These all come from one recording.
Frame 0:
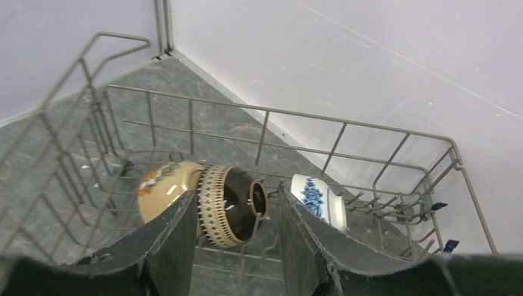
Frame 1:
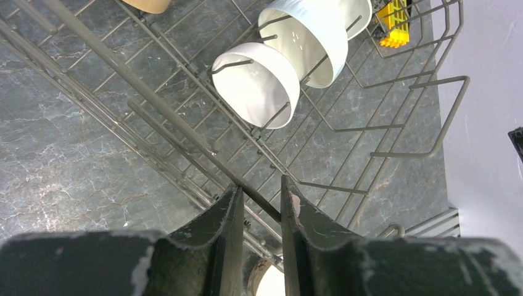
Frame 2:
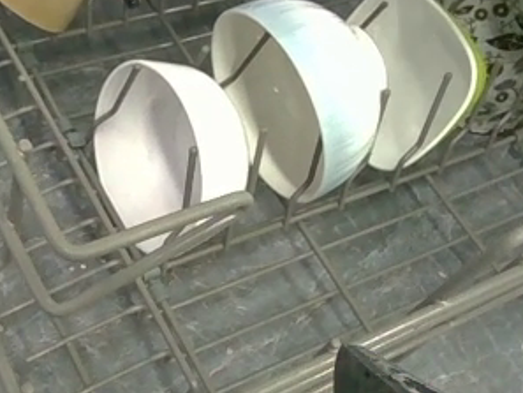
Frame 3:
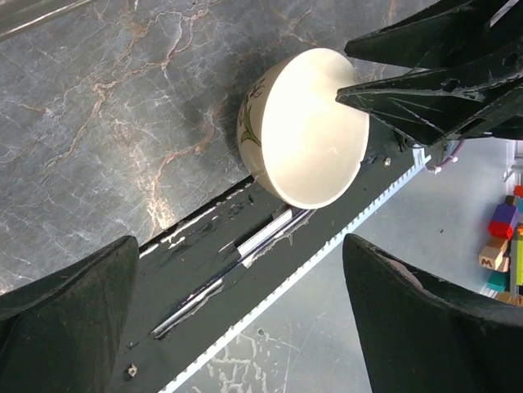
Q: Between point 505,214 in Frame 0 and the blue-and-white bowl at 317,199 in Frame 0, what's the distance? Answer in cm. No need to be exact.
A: About 27 cm
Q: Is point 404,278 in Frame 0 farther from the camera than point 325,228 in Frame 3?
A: Nope
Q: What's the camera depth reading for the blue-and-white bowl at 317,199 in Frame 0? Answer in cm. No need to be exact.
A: About 41 cm
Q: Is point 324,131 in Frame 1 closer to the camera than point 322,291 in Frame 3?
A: Nope
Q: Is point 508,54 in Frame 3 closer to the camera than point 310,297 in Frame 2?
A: Yep
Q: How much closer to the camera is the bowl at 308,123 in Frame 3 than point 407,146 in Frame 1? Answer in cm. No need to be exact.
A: 31 cm
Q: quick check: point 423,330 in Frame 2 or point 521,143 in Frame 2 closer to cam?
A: Point 423,330 in Frame 2
